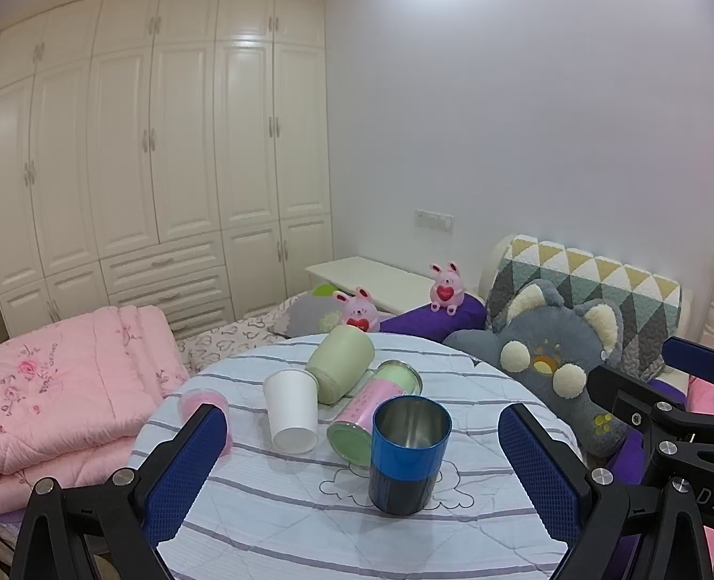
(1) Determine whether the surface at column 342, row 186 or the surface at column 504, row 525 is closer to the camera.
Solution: The surface at column 504, row 525 is closer to the camera.
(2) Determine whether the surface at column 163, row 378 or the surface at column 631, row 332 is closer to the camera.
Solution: The surface at column 631, row 332 is closer to the camera.
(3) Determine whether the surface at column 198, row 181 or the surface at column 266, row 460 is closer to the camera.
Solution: The surface at column 266, row 460 is closer to the camera.
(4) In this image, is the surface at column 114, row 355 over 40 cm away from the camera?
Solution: yes
